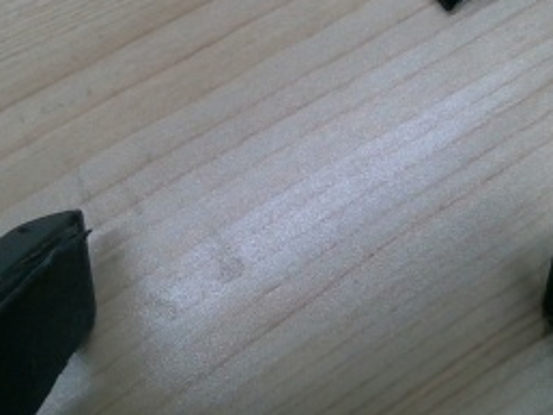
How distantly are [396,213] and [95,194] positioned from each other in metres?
0.068

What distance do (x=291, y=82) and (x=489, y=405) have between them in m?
0.081

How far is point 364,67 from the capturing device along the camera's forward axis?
11.3 cm

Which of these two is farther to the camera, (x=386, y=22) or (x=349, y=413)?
(x=386, y=22)

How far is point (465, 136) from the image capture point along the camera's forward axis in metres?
0.108

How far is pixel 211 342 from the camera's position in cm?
9.7

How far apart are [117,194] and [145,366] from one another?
38 mm

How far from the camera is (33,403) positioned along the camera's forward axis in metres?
0.069

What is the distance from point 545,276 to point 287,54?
77 millimetres

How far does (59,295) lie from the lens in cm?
7.4

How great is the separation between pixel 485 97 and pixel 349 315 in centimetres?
6.0

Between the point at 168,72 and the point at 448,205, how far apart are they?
0.073m

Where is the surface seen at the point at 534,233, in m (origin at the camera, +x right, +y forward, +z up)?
(0.056, 0.102, -0.006)

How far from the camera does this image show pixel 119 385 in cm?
9.5

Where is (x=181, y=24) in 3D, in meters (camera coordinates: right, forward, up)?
(-0.024, 0.116, 0.046)

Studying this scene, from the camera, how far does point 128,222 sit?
10.3cm

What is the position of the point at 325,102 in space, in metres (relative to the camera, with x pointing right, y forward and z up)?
(0.012, 0.110, 0.025)

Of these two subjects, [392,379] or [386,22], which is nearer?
[392,379]

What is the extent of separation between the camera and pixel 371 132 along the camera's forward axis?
108 millimetres

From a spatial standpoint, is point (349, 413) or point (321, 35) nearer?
point (349, 413)

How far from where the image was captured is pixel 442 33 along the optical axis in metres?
0.115
